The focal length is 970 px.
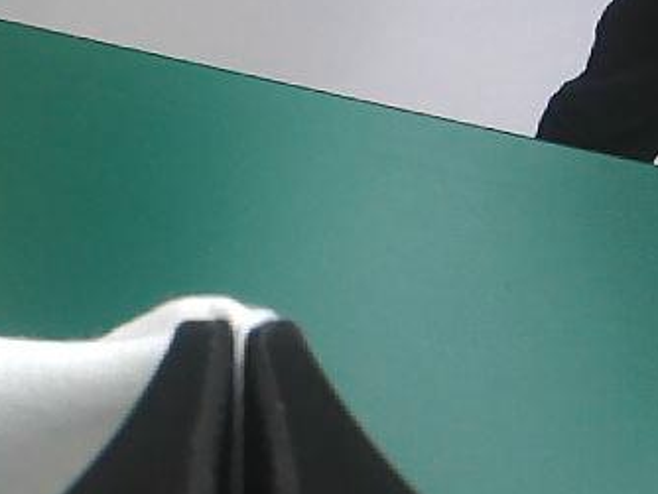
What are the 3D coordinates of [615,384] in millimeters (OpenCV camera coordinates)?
(170, 80, 622)

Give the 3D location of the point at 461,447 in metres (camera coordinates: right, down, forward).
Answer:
(0.075, 0.114, 0.590)

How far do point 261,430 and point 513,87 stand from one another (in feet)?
5.755

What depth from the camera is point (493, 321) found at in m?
0.640

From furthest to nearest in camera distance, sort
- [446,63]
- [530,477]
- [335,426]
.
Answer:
[446,63] → [530,477] → [335,426]

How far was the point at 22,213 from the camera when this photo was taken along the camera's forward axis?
2.192 feet

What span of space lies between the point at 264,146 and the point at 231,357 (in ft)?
2.018

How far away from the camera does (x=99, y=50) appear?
0.770 meters

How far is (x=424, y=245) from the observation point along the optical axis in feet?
2.202

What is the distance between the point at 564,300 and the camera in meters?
0.654

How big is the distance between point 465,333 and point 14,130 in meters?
0.360

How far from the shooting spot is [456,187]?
70.2 centimetres

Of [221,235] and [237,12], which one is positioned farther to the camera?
[237,12]

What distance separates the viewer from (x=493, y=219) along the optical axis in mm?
688

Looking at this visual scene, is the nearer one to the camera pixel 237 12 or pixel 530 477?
pixel 530 477

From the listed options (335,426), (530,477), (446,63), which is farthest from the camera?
(446,63)

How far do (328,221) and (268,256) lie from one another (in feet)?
0.167

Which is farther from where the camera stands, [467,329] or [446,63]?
[446,63]

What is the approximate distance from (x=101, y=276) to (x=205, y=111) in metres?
0.166

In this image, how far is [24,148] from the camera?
704mm

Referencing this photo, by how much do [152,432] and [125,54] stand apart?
71.5cm

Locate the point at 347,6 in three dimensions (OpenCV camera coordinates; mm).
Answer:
(39, -475, 1904)

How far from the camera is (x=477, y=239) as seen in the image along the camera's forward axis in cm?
67.7
